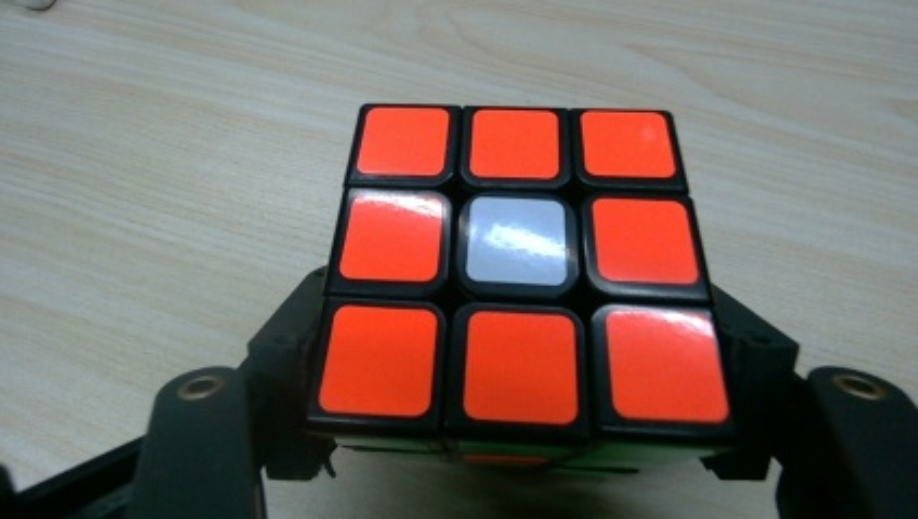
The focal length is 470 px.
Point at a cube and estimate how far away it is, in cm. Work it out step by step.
Location: (516, 269)
Edge pixels: (326, 284), (709, 293)
Size in the image = sqrt((709 - 326)^2 + (293 - 284)^2) = 383 px
True size: about 5.5 cm
Distance = focal length * true size / size in the image = 470 * 5.5 / 383 = 6.7 cm
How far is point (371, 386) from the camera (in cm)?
6.1
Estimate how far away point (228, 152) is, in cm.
15.5
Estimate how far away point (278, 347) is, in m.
0.066
